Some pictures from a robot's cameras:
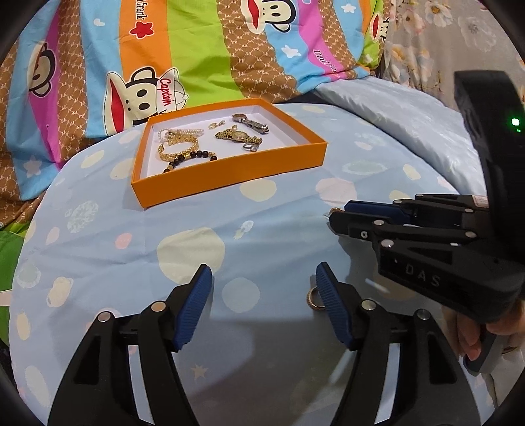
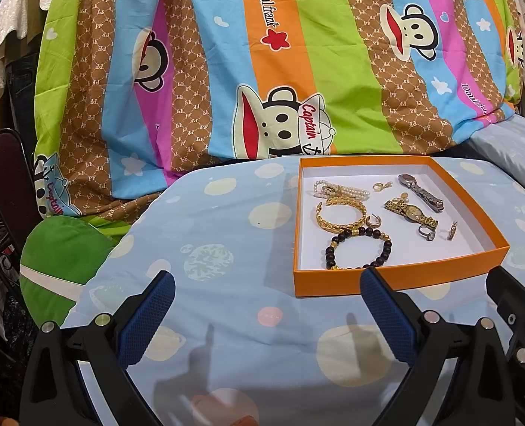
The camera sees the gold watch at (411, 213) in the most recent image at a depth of twenty-two centimetres.
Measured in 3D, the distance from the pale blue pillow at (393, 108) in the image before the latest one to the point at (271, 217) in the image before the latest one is forty-six centimetres.
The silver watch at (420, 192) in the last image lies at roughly twenty-five centimetres from the camera.
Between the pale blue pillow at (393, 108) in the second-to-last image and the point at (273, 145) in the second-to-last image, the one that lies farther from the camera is the pale blue pillow at (393, 108) in the second-to-last image.
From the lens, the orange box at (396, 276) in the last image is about fifteen centimetres away.
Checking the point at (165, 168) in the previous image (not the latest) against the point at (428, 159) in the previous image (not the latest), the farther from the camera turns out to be the point at (428, 159) in the previous image (not the latest).
